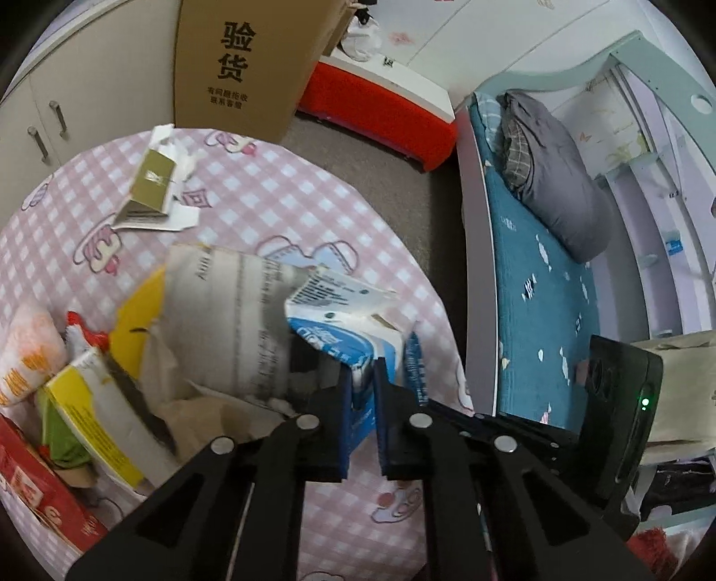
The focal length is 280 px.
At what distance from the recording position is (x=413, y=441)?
6.9 cm

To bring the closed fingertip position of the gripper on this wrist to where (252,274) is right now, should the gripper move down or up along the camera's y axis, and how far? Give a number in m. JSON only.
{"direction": "up", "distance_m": 0.048}

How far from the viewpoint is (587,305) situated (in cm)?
117.5

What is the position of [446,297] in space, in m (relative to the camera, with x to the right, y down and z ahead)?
(0.391, -0.009, 1.213)

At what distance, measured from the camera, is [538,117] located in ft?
2.961

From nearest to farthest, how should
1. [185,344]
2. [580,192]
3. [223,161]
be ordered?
[185,344] < [223,161] < [580,192]

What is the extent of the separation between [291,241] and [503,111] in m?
1.411

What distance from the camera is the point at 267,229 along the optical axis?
205mm

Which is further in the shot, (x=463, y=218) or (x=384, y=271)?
(x=463, y=218)

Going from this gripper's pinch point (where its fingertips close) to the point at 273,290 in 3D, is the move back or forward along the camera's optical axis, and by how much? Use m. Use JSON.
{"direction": "forward", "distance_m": 0.023}

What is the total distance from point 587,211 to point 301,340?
1.375 metres

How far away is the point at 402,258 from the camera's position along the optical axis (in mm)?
256

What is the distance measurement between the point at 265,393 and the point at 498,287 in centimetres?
81.2

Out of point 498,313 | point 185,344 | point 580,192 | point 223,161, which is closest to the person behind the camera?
point 185,344

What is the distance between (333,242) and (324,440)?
0.182 meters

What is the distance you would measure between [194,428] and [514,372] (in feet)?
2.693

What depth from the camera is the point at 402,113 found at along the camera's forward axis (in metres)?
0.998

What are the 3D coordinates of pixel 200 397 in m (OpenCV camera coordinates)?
(-0.084, 0.052, 0.121)

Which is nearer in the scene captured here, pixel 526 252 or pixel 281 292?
pixel 281 292

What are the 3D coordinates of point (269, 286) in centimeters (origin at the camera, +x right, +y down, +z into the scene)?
(-5.2, -0.7, 15.2)

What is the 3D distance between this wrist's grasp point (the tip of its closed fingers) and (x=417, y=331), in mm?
124

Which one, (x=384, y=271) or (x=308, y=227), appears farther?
(x=384, y=271)

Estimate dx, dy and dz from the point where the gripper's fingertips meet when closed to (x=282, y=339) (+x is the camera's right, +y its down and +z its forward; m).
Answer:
(-0.047, -0.010, 0.030)

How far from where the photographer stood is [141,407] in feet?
0.365

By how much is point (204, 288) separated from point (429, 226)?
1277 mm

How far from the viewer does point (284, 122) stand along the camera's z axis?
782 millimetres

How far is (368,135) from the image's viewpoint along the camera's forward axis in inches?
45.41
